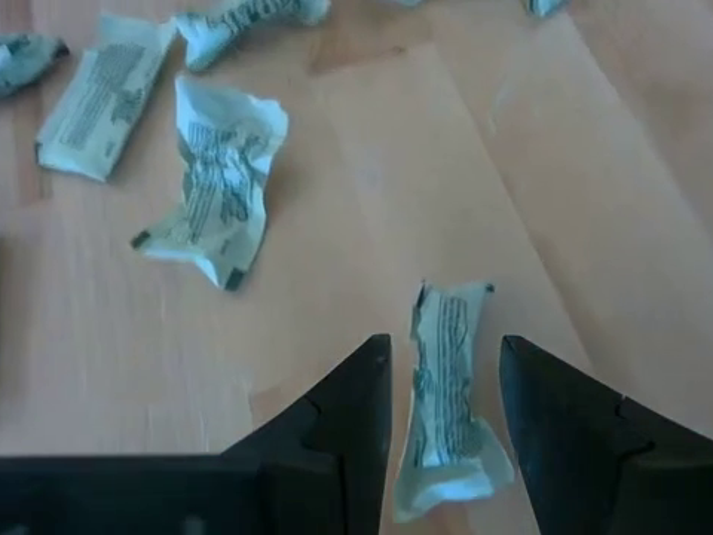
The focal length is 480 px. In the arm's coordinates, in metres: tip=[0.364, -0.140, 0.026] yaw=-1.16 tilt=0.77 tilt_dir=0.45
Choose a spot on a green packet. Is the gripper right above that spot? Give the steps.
Green packet: at (2, 61)
Where the gripper would land: (447, 363)
Offset right in the image ≈ -0.139 m
Offset up in the image ≈ 0.097 m
Image right, in the arm's axes = (cos(yaw), sin(yaw)) = (cos(-1.16), sin(-1.16)) = (0.399, -0.917)
Image up, in the arm's axes = (-sin(yaw), cos(yaw)) = (0.917, 0.399)
Move = offset right × image right + offset up × image up = -0.139 × (0.399, -0.917) + 0.097 × (0.917, 0.399) = (0.033, 0.166) m
New position = tip + move = (0.364, -0.140) + (0.033, 0.166) = (0.397, 0.026) m
Length of the move = √(0.033² + 0.166²) = 0.169 m
Lined up (within 0.02 m)? 0.169 ≥ 0.02, so no
